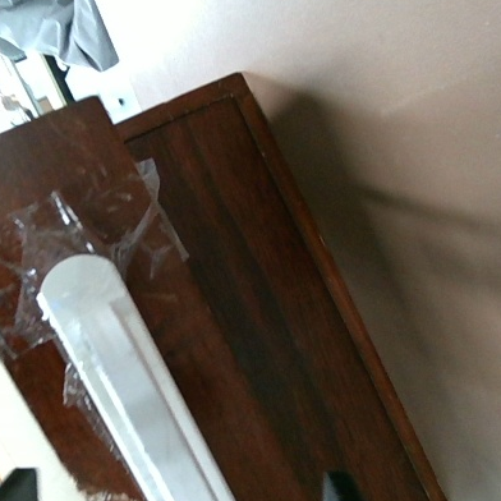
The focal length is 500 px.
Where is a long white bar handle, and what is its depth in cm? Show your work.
Location: (148, 417)
Opposite edges: (122, 453), (192, 417)
Size in pixels = √((192 − 122)² + (453 − 417)²) = 79 px
Real size ≈ 2.9 cm
Distance = focal length × real size / size in pixels = 500 × 2.9 / 79 = 18.4 cm
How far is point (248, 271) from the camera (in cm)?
32.4
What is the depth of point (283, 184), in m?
0.330
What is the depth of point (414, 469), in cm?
36.6
